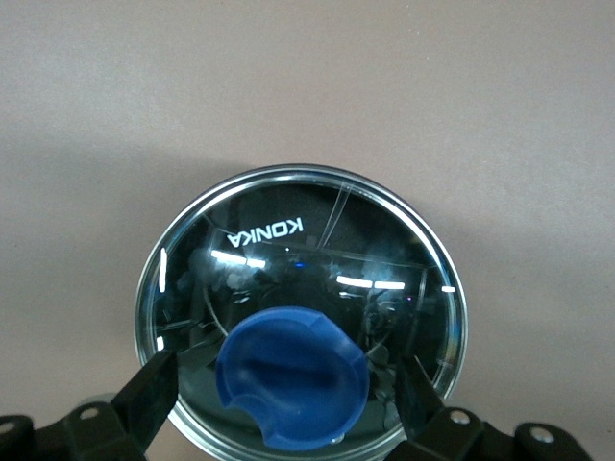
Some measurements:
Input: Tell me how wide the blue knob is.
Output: 6.2 centimetres
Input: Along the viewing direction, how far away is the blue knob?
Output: 14.8 centimetres
